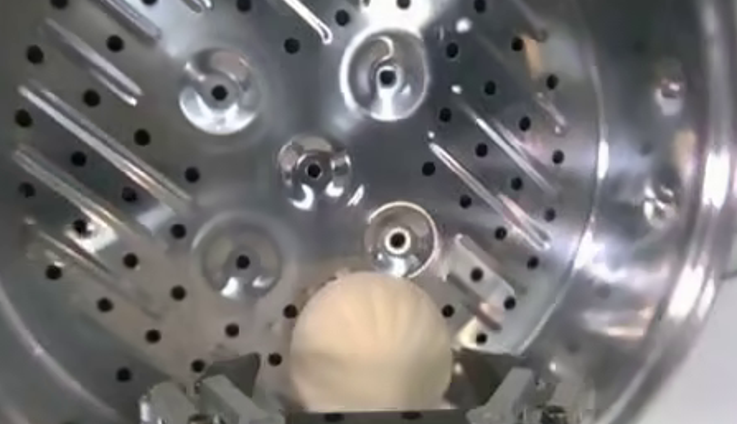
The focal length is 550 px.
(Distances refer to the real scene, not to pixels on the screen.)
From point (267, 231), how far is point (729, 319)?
0.47 m

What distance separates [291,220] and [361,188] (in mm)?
35

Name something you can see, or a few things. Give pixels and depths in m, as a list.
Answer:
- tray (147, 150): 0.224 m

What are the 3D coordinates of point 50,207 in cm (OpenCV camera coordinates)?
(-13.2, -0.2, 21.9)

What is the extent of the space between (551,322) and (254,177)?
0.534ft

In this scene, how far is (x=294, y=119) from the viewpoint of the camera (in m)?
0.24

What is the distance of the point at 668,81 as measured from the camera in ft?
0.74

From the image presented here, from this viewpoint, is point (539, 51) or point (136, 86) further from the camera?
point (539, 51)

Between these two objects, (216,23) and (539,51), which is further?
(539,51)

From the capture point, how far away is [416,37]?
9.61 inches

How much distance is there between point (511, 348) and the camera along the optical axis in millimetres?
280

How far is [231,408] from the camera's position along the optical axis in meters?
0.16

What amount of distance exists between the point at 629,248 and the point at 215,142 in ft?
0.61

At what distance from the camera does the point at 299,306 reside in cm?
25.1

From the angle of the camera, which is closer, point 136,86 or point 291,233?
point 136,86

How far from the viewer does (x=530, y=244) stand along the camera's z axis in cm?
27.4

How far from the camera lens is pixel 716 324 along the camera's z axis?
1.649 feet

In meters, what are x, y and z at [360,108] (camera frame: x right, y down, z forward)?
(-0.004, -0.045, 0.243)
